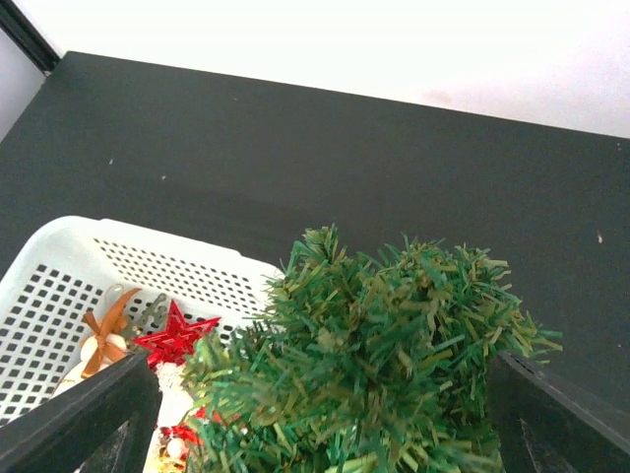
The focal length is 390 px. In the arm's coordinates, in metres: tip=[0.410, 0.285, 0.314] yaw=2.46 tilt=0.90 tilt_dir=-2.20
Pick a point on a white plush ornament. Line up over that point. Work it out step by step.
White plush ornament: at (91, 344)
Spot straight below the gripper: (343, 407)
Offset right in the picture ~ -0.251 m
Offset up in the picture ~ 0.055 m
Picture right, in the arm's axes = (cos(yaw), sin(yaw)) = (cos(2.46), sin(2.46)) = (-0.777, 0.630)
Picture up, in the arm's axes = (-sin(yaw), cos(yaw)) = (-0.630, -0.777)
Move = offset right * picture right + offset up * picture up = -0.251 * (-0.777, 0.630) + 0.055 * (-0.630, -0.777) = (0.160, -0.201) m
Target = tip + move = (0.410, 0.285) + (0.160, -0.201) = (0.570, 0.084) m
Distance to move = sqrt(0.160**2 + (-0.201)**2) = 0.257 m
Lined up before the move (within 0.02 m)? 0.257 >= 0.02, so no
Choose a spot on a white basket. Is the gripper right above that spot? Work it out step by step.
White basket: at (66, 266)
Spot straight below the gripper: (343, 407)
Offset right in the picture ~ -0.275 m
Offset up in the picture ~ 0.127 m
Picture right, in the arm's axes = (cos(yaw), sin(yaw)) = (cos(2.46), sin(2.46)) = (-0.777, 0.630)
Picture up, in the arm's axes = (-sin(yaw), cos(yaw)) = (-0.630, -0.777)
Move = offset right * picture right + offset up * picture up = -0.275 * (-0.777, 0.630) + 0.127 * (-0.630, -0.777) = (0.134, -0.272) m
Target = tip + move = (0.410, 0.285) + (0.134, -0.272) = (0.544, 0.013) m
Distance to move = sqrt(0.134**2 + (-0.272)**2) = 0.303 m
Lined up (within 0.02 m)? 0.303 >= 0.02, so no
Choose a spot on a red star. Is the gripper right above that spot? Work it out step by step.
Red star: at (169, 345)
Spot straight below the gripper: (343, 407)
Offset right in the picture ~ -0.176 m
Offset up in the picture ~ 0.057 m
Picture right, in the arm's axes = (cos(yaw), sin(yaw)) = (cos(2.46), sin(2.46)) = (-0.777, 0.630)
Picture up, in the arm's axes = (-sin(yaw), cos(yaw)) = (-0.630, -0.777)
Move = offset right * picture right + offset up * picture up = -0.176 * (-0.777, 0.630) + 0.057 * (-0.630, -0.777) = (0.101, -0.155) m
Target = tip + move = (0.410, 0.285) + (0.101, -0.155) = (0.511, 0.130) m
Distance to move = sqrt(0.101**2 + (-0.155)**2) = 0.185 m
Lined up (within 0.02 m)? 0.185 >= 0.02, so no
